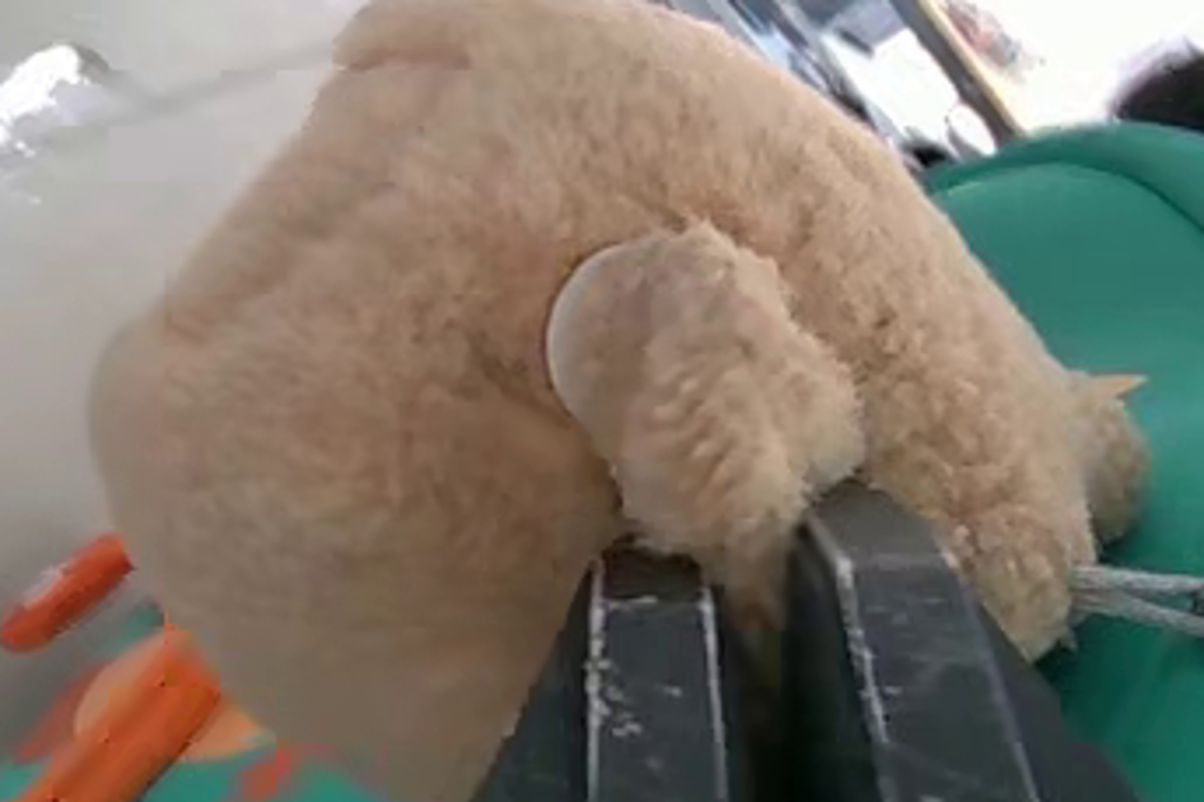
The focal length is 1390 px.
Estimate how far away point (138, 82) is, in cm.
45.3
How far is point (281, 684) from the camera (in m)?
0.107
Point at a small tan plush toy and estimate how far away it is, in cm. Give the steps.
Pixel: (540, 372)
Endpoints: (367, 787), (859, 124)
Size in pixels = sqrt((859 - 367)^2 + (787 - 124)^2) = 826 px
Actual size: about 6.5 cm
Depth = focal length * actual size / size in pixels = 1390 * 6.5 / 826 = 10.9 cm
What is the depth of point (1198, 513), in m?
0.108
